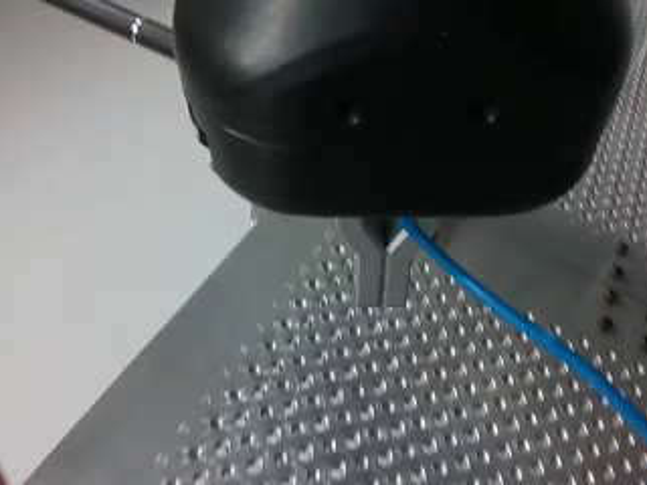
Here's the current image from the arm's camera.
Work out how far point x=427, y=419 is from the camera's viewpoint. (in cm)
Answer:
approx. 35.8 centimetres
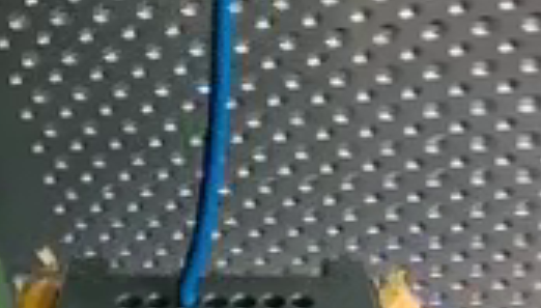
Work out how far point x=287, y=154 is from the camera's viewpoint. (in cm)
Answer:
approx. 44.7 centimetres
